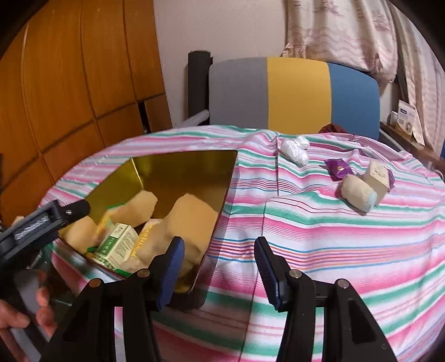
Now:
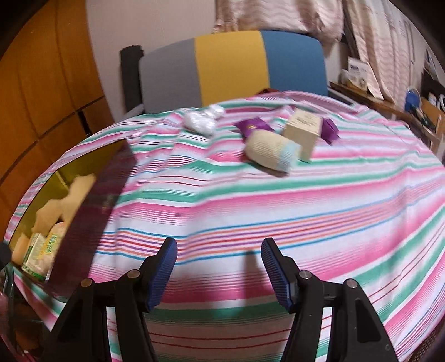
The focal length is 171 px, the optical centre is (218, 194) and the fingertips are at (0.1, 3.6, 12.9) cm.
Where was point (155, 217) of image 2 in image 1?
[281, 233]
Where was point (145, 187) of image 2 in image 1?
[269, 204]
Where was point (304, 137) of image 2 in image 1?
[379, 187]
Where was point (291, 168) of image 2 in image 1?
[370, 210]
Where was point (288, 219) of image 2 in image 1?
[370, 247]
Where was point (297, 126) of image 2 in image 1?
[375, 177]
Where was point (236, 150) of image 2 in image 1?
[332, 187]
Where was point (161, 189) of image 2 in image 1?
[285, 210]
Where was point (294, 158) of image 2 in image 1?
[373, 203]
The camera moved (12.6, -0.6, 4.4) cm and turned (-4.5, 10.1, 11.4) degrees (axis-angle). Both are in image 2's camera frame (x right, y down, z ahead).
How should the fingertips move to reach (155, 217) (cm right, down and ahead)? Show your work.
Match in image 1: (281, 233)
Lens distortion: too large to triangulate
Estimated depth ~ 18.5 cm
Right of the camera ~ -7.2 cm
Down from the camera ~ 2.7 cm
Offset = (right, down, depth) - fingertips = (-7.2, 2.7, 18.5) - (0.1, 3.6, 12.9) = (-7.3, -0.9, 5.6) cm
Is that point where the fingertips would close? no
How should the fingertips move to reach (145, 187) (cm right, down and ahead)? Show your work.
Match in image 1: (269, 204)
Lens distortion: too large to triangulate
Estimated depth ~ 20.7 cm
Right of the camera ~ -9.5 cm
Down from the camera ~ -0.9 cm
Offset = (right, down, depth) - fingertips = (-9.5, -0.9, 20.7) - (0.1, 3.6, 12.9) = (-9.6, -4.5, 7.8) cm
Is that point where the fingertips would close? no
